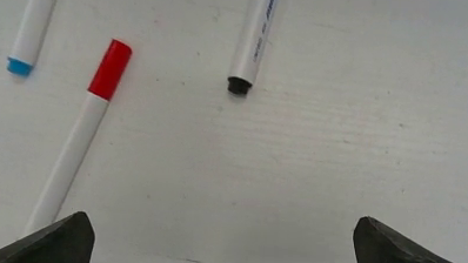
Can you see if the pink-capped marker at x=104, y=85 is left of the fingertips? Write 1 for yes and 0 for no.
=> 1
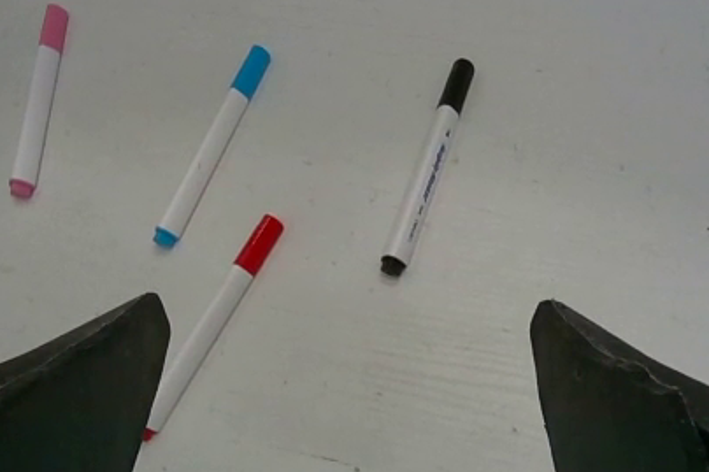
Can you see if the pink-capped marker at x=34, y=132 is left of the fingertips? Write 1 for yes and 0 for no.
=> 1
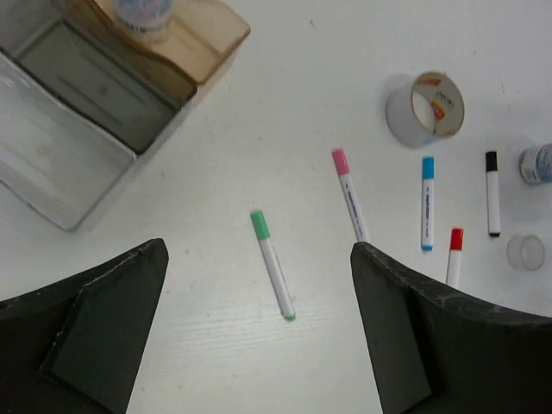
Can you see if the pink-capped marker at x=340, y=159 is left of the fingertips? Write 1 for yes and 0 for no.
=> 0
